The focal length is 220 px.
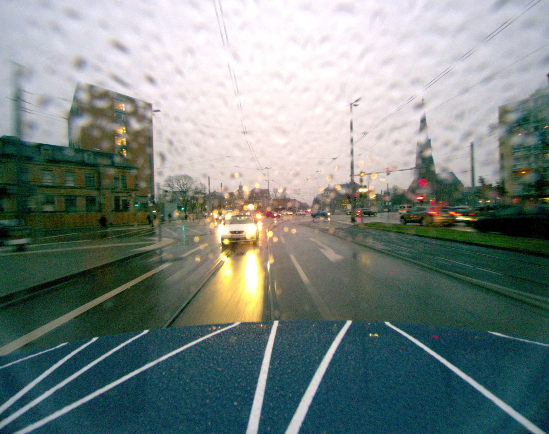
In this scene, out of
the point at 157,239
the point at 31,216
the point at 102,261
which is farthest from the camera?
the point at 31,216

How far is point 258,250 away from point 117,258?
5.36 meters

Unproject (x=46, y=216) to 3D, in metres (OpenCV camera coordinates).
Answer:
(-32.45, -0.13, 31.26)

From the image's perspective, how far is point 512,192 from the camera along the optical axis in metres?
45.2

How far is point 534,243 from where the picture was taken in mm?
8167

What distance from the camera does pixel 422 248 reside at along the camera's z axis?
840 centimetres

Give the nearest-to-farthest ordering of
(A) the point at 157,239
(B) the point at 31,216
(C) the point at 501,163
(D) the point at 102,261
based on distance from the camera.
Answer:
(D) the point at 102,261, (A) the point at 157,239, (B) the point at 31,216, (C) the point at 501,163

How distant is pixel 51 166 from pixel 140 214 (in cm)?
1487

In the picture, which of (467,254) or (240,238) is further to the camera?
(240,238)

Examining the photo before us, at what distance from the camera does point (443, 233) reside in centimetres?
1187

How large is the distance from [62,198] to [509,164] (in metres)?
86.4

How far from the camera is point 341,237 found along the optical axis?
12244mm

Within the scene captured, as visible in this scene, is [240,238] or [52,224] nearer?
[240,238]

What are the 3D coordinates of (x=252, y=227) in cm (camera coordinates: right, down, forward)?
(-109, 52, 1082)

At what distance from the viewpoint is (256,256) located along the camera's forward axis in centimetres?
818

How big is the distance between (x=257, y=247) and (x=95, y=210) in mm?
43607

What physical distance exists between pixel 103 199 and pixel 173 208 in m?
13.9

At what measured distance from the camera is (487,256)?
695cm

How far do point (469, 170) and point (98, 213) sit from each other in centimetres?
5624

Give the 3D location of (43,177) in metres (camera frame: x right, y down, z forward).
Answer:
(-37.24, -6.42, 35.26)

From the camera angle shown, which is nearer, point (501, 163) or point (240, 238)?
point (240, 238)

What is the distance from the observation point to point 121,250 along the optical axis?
35.2 ft

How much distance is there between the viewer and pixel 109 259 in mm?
8249
